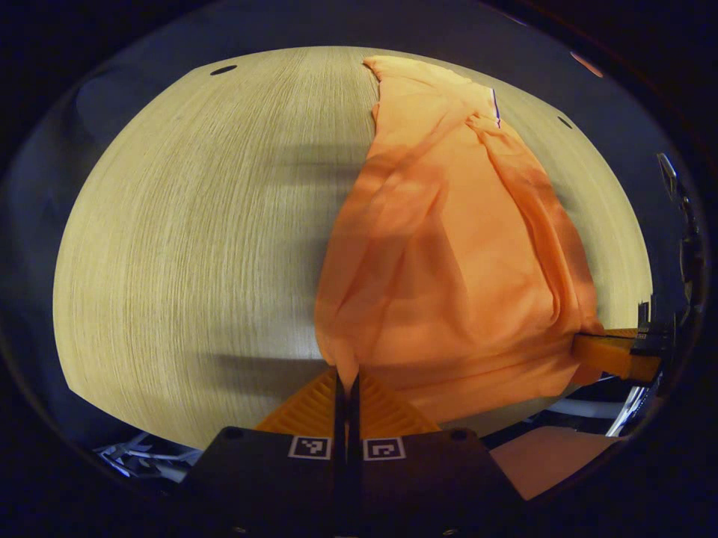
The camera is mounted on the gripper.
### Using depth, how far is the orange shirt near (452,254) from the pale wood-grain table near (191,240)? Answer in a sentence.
The distance separating the orange shirt near (452,254) and the pale wood-grain table near (191,240) is roughly 19.7 cm.

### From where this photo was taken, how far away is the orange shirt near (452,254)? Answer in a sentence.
As far as I can tell, the orange shirt near (452,254) is 16.6 cm from the camera.

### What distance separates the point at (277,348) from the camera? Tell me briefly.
The depth of the point at (277,348) is 14.1 cm.

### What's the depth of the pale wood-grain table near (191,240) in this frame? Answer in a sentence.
The range from the camera to the pale wood-grain table near (191,240) is 14.9 cm.

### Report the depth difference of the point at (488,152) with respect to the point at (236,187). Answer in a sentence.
The distance from the camera to the point at (488,152) exceeds that to the point at (236,187) by 4.1 cm.

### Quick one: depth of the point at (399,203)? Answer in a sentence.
The estimated depth of the point at (399,203) from the camera is 17.0 cm.

